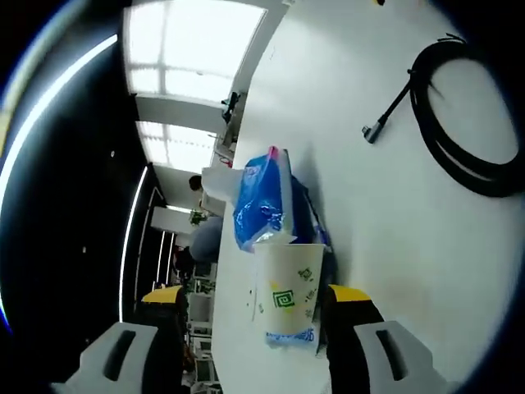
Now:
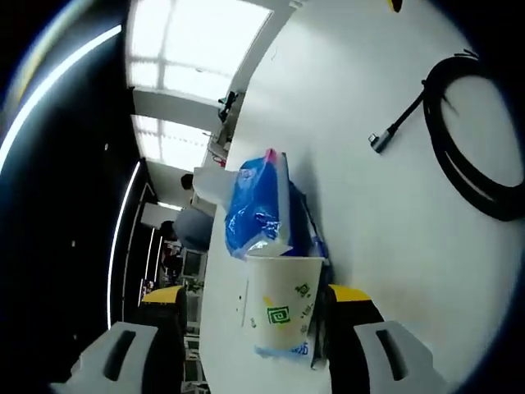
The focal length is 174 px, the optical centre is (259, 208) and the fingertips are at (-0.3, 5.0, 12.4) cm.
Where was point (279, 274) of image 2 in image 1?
[283, 259]
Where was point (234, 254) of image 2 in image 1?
[243, 248]
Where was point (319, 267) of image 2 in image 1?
[321, 252]
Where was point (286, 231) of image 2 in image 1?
[290, 221]
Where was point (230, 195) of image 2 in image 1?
[237, 192]
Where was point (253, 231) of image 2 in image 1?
[260, 224]
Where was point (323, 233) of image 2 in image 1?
[325, 222]
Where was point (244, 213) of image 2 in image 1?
[250, 207]
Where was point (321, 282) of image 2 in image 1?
[323, 268]
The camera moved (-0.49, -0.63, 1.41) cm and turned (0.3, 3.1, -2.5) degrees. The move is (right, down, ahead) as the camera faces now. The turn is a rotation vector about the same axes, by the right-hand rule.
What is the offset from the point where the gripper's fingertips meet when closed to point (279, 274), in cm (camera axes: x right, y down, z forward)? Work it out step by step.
Match in image 1: (283, 259)
Lens distortion: small
Corrected for the turn = (283, 259) rotated by (-0.3, -3.1, 2.5) degrees = (271, 260)
Shift in y = 260 − 274 = -14 px
Pixels from centre = 260 − 208 = 52 px
Depth = (focal length × move down − pixels from centre × move ahead) / shift = (174 × (-0.63) − 52 × 1.41) / (-14) = (-109.62 − 73.32) / (-14) = -182.94 / (-14) = 13.1 cm
Right of the camera ≈ 1.6 cm
Down from the camera ≈ 5.2 cm
Offset = (right, down, depth) − fingertips = (1.6, 5.2, 13.1) − (-0.3, 5.0, 12.4) = (1.9, 0.2, 0.7) cm
Between the fingers? maybe
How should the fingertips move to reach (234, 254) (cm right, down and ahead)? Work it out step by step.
Match in image 1: (243, 248)
Lens distortion: small
Corrected for the turn = (243, 248) rotated by (-0.3, -3.1, 2.5) degrees = (232, 248)
Shift in y = 248 − 254 = -6 px, too small to triangulate
Depth by eye ≈ 22.1 cm
Right of the camera ≈ -3.3 cm
Down from the camera ≈ 6.1 cm
Offset = (right, down, depth) − fingertips = (-3.3, 6.1, 22.1) − (-0.3, 5.0, 12.4) = (-3.0, 1.1, 9.7) cm
Between the fingers? no
